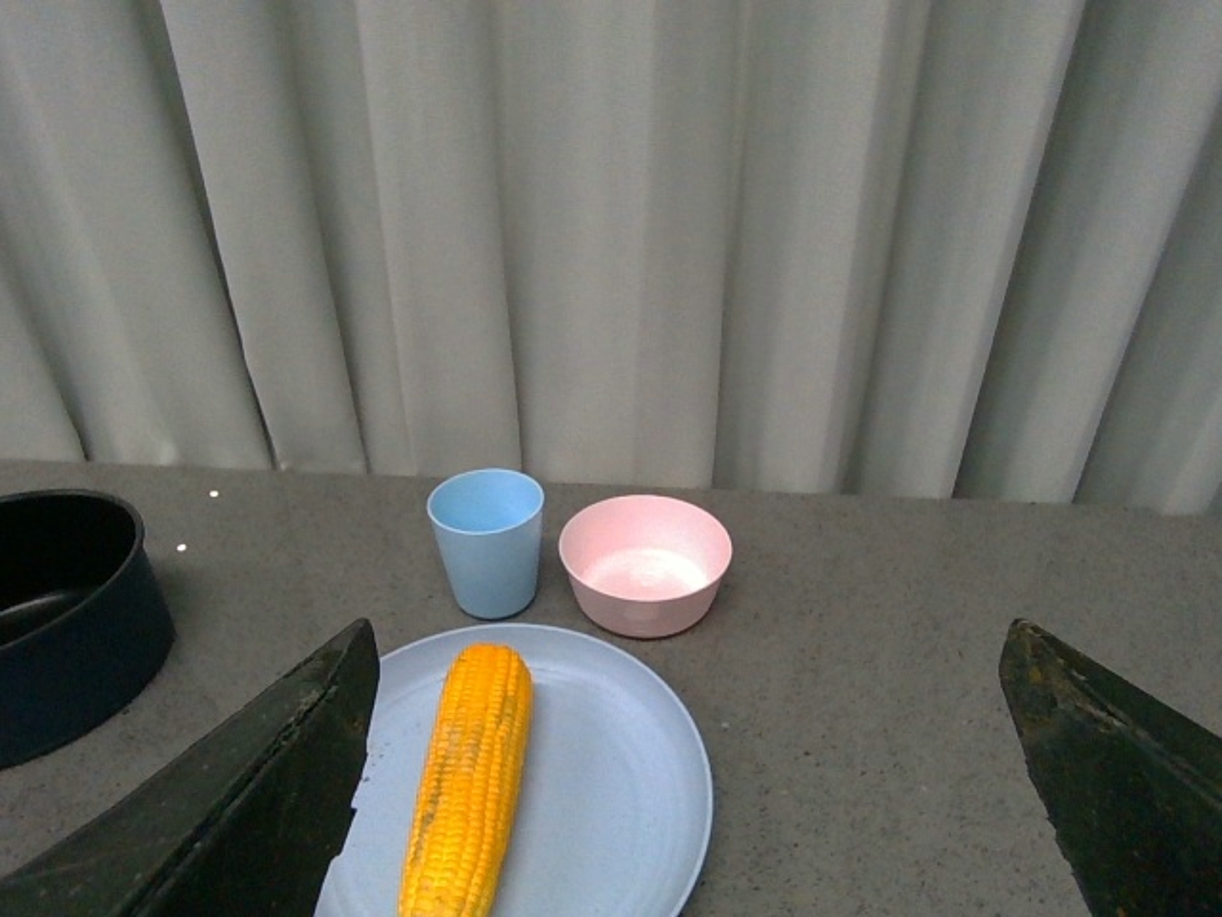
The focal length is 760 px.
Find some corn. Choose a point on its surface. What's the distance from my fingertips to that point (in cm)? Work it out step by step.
Where the fingertips would meet: pixel (671, 638), depth ≈ 10.0 cm
Corn: pixel (468, 772), depth ≈ 36.6 cm
Ahead = object depth − fingertip depth = 36.6 − 10.0 = 26.6 cm
Right of the fingertips ≈ -7.7 cm
Down from the fingertips ≈ 12.5 cm
Distance = √(ahead² + right² + down²) = √(26.6² + (-7.7)² + 12.5²) = 30.4 cm
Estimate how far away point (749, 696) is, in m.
0.47
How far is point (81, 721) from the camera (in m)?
0.44
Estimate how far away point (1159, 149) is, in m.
0.51
